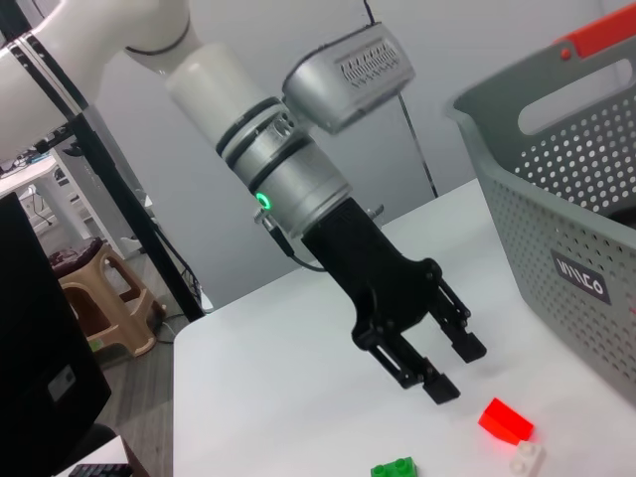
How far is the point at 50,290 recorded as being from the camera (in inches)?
34.58

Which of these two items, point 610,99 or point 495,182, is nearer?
point 495,182

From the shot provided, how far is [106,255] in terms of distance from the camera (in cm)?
252.9

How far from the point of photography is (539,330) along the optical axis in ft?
1.662

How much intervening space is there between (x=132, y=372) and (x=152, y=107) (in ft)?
5.940

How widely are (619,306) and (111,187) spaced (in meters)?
1.069

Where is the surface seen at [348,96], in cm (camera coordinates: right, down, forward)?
(1.6, -9.7, 40.2)

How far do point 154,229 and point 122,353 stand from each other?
4.813 ft

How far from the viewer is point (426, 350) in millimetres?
544

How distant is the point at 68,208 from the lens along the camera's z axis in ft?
12.884

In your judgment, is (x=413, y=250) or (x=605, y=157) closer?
(x=605, y=157)

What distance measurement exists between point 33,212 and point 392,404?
4808 millimetres

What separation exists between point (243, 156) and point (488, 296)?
0.939ft

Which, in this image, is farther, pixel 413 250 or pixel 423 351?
pixel 413 250

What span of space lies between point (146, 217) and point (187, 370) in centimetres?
65.0

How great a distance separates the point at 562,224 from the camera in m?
0.367

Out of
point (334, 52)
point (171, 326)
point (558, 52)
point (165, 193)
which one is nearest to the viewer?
point (334, 52)

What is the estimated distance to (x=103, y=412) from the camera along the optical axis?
2.222 m

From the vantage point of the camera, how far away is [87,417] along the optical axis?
931 millimetres

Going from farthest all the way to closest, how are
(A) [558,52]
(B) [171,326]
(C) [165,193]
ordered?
(B) [171,326], (C) [165,193], (A) [558,52]

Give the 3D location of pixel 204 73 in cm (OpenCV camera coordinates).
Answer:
(-8.3, -11.7, 41.7)

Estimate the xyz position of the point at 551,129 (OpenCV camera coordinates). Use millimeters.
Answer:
(200, -100, 536)

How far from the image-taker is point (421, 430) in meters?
0.464
